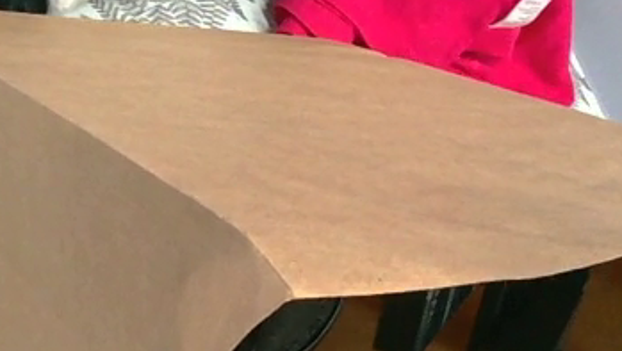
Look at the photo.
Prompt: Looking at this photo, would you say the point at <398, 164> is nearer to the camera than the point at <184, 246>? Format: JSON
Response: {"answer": false}

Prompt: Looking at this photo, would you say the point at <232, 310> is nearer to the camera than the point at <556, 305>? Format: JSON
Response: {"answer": true}

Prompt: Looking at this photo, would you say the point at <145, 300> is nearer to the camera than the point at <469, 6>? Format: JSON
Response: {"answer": true}

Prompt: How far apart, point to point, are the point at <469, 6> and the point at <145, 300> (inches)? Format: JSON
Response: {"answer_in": 20.8}

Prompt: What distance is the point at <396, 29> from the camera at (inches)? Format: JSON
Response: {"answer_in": 24.2}

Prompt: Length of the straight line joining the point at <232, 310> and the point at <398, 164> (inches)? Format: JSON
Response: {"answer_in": 2.9}

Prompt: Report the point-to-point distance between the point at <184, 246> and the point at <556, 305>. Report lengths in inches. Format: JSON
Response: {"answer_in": 4.3}

